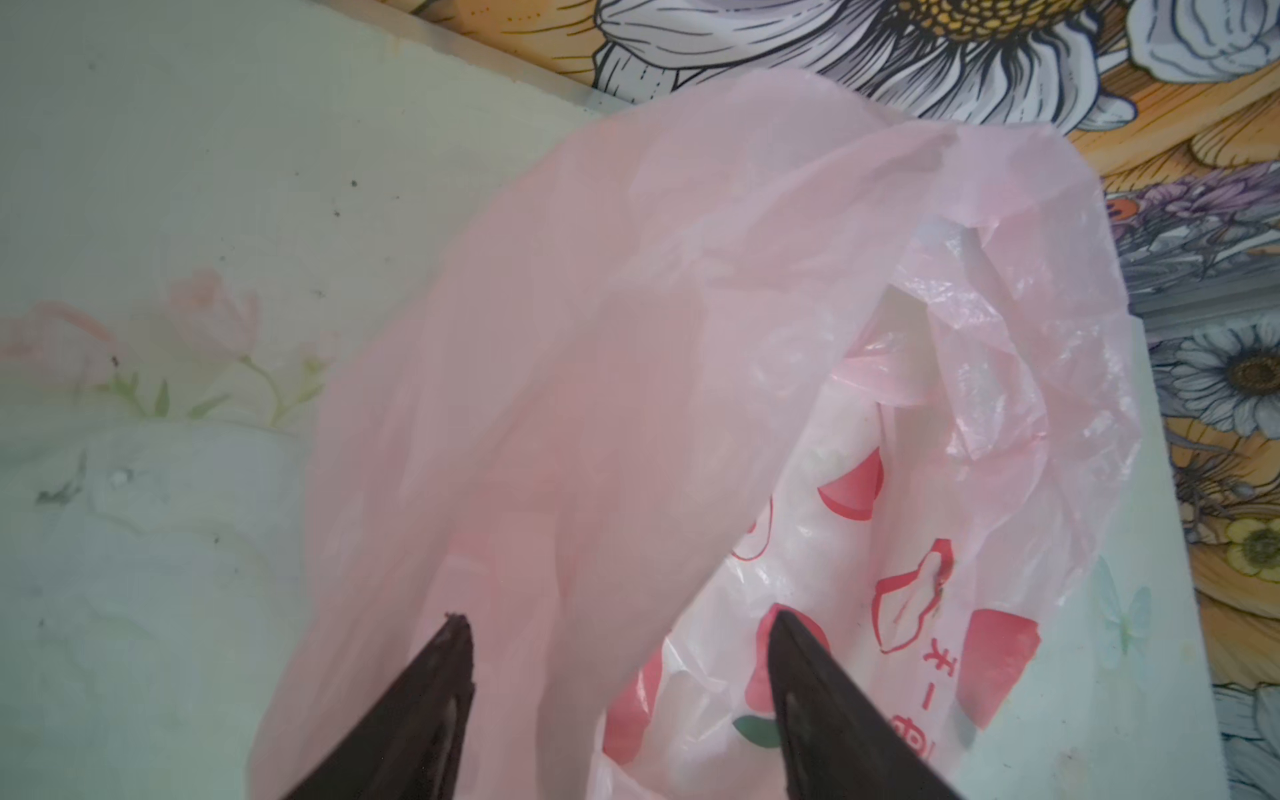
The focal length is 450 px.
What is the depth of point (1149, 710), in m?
0.381
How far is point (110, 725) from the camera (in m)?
0.130
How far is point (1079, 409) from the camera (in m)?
0.219
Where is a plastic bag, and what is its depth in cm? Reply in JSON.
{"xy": [917, 415], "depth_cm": 28.4}
